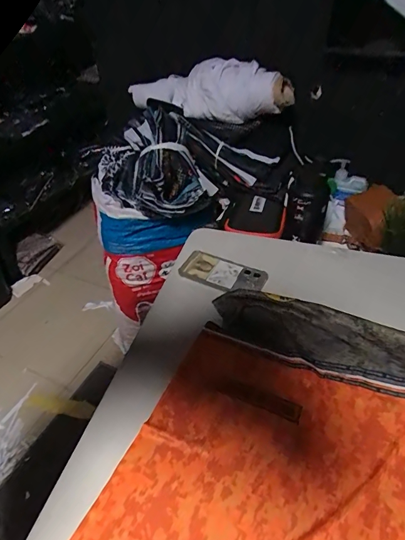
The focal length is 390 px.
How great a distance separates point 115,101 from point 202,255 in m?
0.791

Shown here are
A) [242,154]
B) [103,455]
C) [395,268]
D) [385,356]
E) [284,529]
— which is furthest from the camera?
[242,154]

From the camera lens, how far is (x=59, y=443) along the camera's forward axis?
4.343ft

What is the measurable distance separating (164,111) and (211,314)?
0.610 metres

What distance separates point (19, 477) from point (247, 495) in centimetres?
105.8

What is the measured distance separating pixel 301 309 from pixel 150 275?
646mm

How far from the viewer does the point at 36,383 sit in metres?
1.505

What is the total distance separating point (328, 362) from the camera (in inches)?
24.63

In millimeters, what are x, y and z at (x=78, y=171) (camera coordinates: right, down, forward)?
(-653, -518, 2050)

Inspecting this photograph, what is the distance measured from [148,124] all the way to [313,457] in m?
0.851

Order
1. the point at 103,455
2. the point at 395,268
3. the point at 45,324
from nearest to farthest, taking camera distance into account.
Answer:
the point at 103,455
the point at 395,268
the point at 45,324

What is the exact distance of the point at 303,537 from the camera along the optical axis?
449 mm

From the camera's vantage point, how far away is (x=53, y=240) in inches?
79.85

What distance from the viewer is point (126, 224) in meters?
1.108

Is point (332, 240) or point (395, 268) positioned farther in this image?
point (332, 240)

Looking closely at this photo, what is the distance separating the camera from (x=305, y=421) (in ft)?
1.827

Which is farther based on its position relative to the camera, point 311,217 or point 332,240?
point 332,240

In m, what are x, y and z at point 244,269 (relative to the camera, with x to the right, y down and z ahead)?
(0.084, -0.002, 0.778)

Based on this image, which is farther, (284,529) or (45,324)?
(45,324)

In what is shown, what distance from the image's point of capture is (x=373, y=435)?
0.537m

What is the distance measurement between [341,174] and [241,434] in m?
0.817

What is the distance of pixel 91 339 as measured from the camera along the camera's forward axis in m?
1.708

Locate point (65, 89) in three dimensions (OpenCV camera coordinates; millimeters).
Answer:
(-691, -912, 1960)
